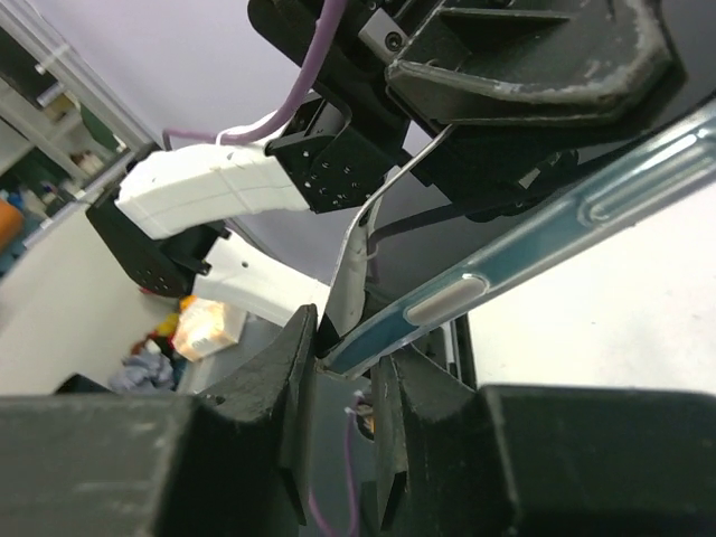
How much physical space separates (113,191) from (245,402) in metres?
0.363

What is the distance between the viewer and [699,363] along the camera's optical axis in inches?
16.76

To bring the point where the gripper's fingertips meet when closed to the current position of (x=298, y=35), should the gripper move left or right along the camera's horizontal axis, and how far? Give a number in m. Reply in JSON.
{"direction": "left", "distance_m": 0.025}

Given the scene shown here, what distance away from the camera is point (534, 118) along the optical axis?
0.096m

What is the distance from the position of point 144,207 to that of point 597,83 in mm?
361

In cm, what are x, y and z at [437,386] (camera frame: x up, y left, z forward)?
(-2.3, -1.6, 8.5)

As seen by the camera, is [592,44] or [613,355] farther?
[613,355]

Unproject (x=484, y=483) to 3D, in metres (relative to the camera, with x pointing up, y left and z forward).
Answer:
(-0.022, -0.013, 0.044)

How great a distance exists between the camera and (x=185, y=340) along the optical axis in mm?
886

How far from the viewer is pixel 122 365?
7.602ft

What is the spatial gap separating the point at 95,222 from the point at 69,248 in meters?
2.314

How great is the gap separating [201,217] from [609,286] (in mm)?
469

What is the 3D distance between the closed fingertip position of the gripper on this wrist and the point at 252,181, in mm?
185

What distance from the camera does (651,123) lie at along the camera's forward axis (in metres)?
0.075

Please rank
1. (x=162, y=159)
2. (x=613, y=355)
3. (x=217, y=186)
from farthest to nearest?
1. (x=613, y=355)
2. (x=162, y=159)
3. (x=217, y=186)

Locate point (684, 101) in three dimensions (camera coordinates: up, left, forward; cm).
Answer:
(2.8, -5.5, 7.2)

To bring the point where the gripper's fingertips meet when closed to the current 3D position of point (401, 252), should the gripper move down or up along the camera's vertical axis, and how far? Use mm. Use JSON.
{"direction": "up", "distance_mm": 23}

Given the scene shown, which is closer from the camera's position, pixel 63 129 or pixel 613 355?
pixel 613 355

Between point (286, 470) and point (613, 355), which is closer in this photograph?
point (286, 470)

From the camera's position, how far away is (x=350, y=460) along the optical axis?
570mm

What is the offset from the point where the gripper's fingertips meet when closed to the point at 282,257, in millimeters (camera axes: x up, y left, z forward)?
(36, 135, 682)

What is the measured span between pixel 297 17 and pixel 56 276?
8.139 ft

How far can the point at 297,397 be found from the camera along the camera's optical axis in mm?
96

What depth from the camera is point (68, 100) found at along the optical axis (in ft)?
7.917

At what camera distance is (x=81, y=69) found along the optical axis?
0.568m

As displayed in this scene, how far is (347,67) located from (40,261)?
8.122 feet

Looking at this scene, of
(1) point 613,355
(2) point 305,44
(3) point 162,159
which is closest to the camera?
(2) point 305,44
